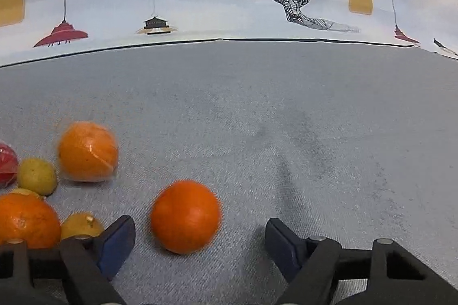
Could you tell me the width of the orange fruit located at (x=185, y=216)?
1.3 inches
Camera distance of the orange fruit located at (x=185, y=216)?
4.9 inches
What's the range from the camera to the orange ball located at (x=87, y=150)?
6.6 inches
